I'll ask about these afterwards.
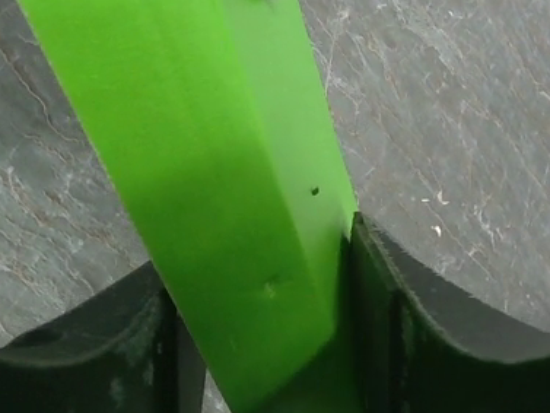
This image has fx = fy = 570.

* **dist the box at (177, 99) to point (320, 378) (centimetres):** 6.5
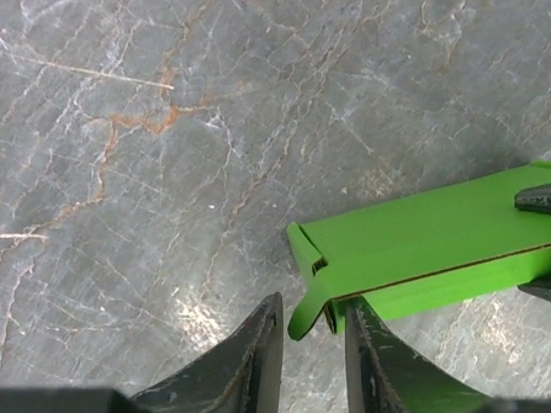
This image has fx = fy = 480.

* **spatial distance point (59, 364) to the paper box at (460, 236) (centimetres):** 18.6
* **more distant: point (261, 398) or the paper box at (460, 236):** paper box at (460, 236)
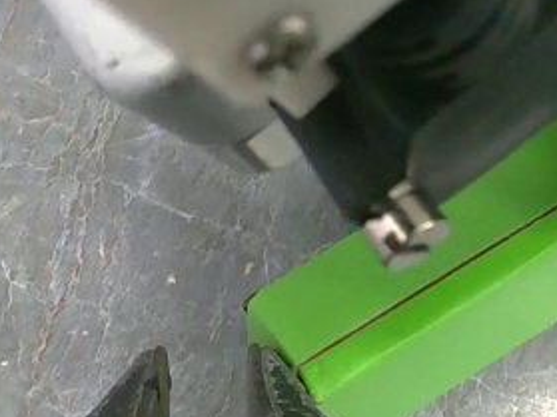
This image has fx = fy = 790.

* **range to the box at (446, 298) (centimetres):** 15.1
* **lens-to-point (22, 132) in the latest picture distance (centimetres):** 28.6
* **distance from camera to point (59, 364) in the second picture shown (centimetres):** 22.6
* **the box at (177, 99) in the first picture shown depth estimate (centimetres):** 8.2
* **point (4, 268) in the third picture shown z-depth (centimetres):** 26.7
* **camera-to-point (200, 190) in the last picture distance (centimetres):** 27.3
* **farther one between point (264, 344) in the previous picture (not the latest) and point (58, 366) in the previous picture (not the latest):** point (58, 366) in the previous picture (not the latest)
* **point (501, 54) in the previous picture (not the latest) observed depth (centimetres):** 23.5
